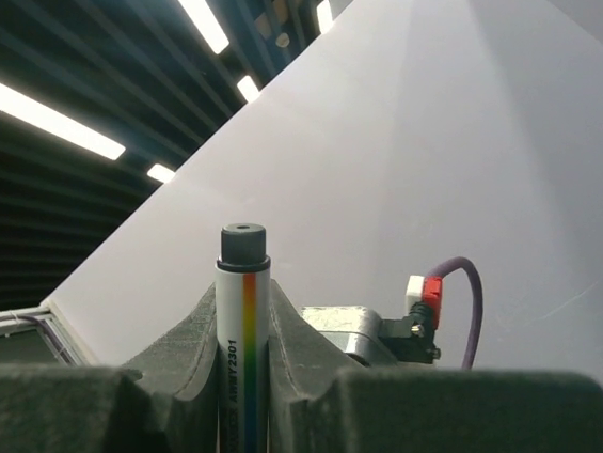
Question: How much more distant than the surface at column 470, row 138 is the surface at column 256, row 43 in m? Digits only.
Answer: 2.25

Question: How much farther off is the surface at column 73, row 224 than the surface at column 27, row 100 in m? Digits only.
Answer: 1.12

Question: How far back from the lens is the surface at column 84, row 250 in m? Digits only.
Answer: 3.45

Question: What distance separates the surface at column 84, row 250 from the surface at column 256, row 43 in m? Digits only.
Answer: 2.02

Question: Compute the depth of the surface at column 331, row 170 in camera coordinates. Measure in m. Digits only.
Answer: 0.84

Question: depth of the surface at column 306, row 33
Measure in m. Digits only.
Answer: 3.43

